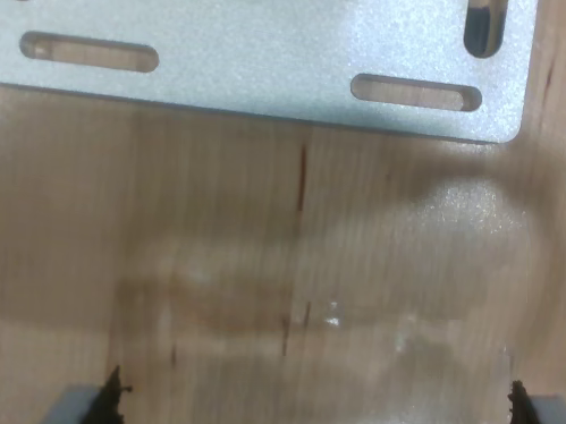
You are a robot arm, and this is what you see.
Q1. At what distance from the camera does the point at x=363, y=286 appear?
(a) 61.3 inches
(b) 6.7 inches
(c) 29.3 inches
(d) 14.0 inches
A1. b

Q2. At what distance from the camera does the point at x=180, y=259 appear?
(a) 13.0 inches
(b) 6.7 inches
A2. b

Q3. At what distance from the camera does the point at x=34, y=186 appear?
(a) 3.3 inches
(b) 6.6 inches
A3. b

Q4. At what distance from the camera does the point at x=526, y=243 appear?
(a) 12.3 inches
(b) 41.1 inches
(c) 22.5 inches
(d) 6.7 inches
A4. d

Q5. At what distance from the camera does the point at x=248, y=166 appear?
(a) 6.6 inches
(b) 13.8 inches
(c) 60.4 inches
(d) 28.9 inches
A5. a

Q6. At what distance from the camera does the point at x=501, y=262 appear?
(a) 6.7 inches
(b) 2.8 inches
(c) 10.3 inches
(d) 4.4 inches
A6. a

